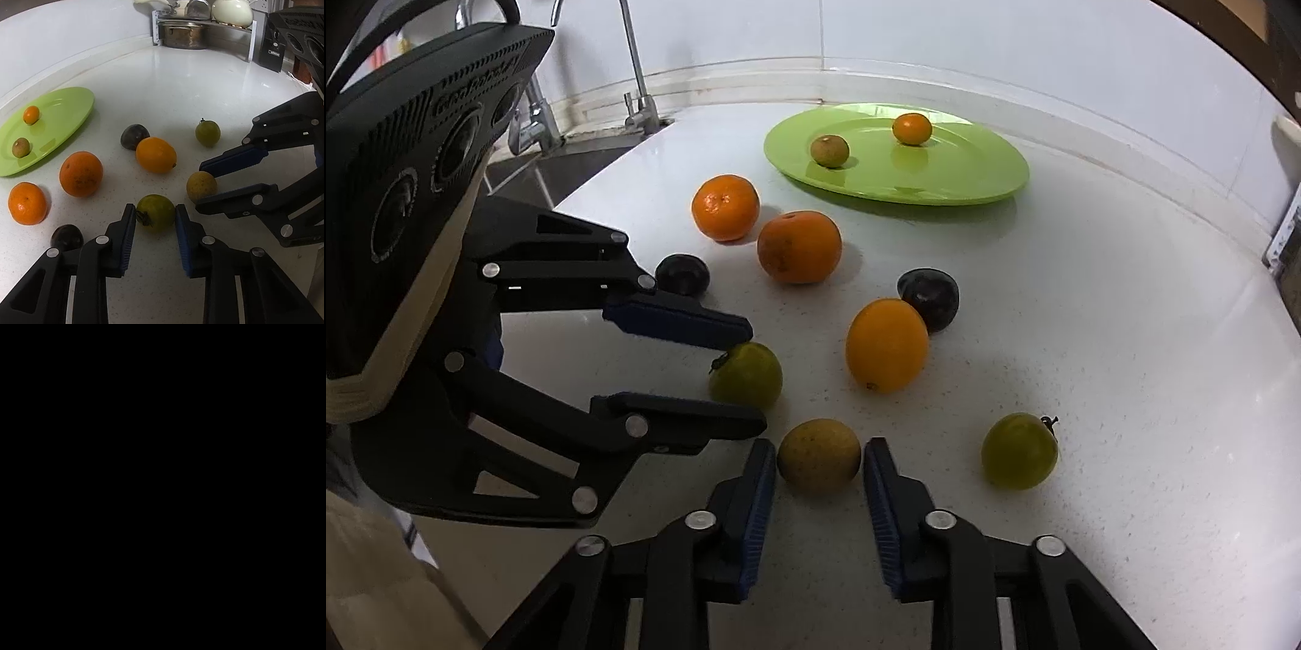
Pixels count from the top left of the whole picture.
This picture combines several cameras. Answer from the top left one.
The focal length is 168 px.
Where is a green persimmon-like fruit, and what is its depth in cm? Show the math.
Pixel: (155, 213)
Opposite edges: (140, 199), (170, 225)
Apparent span = √((170 - 140)² + (225 - 199)²) = 40 px
True span ≈ 2.7 cm
Depth = focal length × true span / apparent span = 168 × 2.7 / 40 = 11.3 cm
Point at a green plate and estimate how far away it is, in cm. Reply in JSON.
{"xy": [70, 103], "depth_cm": 24.5}
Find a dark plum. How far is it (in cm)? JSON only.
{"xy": [67, 236], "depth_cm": 10.0}
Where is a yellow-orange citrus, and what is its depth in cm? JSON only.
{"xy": [156, 155], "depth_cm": 13.7}
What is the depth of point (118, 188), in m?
0.147
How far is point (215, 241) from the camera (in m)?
0.073
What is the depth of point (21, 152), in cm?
16.4
